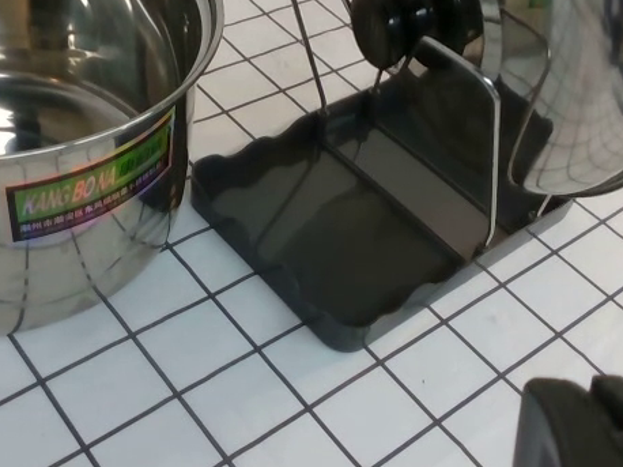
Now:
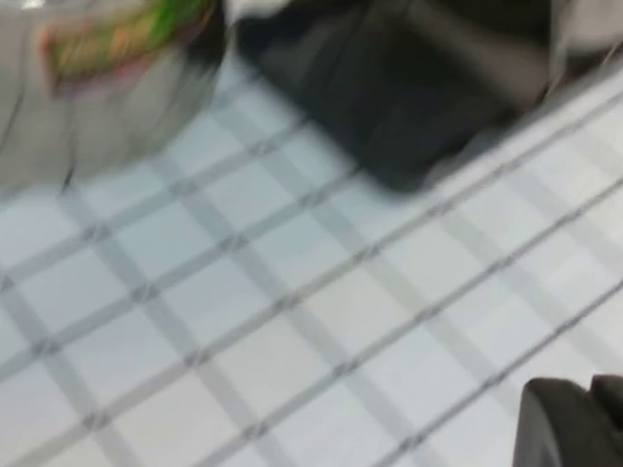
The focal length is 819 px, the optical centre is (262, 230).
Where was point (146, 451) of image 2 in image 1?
out of view
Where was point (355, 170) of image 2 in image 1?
[298, 325]
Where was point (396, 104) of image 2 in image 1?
[338, 257]
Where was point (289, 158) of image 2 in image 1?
[236, 309]
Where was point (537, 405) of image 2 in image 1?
on the gripper
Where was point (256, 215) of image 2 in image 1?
[201, 365]
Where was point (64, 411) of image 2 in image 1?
out of view
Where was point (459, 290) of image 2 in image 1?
[398, 445]
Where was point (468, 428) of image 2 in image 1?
out of view
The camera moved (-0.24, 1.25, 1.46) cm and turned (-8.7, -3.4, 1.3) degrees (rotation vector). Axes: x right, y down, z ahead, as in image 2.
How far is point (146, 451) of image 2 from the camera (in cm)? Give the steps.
Same point in image 1: out of view, so can't triangulate
Depth by eye ≈ 32.9 cm
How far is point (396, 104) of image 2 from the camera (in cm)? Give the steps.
Same point in image 1: (338, 257)
Lens distortion: small
Without the rotation = (338, 257) rotated by (8.7, 3.4, -1.3) degrees = (387, 130)
Parallax in y = 130 − 104 = 26 px
Pixels from centre = 130 − 230 = -100 px
Depth = (focal length × move down − pixels from centre × move ahead) ÷ parallax = (819 × 1.25 − (-100) × 1.46) ÷ 26 = (1023.75 − (-146)) ÷ 26 = 1169.75 ÷ 26 = 45.0 cm
